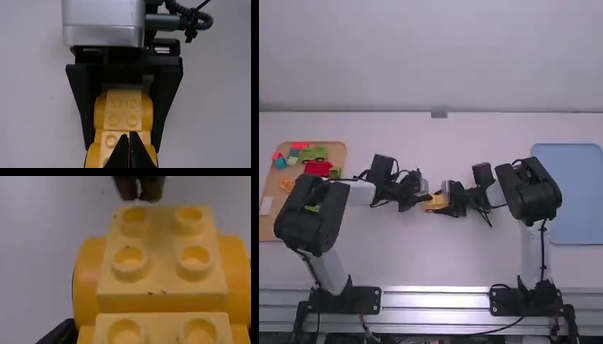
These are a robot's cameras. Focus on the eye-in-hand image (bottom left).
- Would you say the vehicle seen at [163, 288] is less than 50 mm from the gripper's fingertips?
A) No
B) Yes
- B)
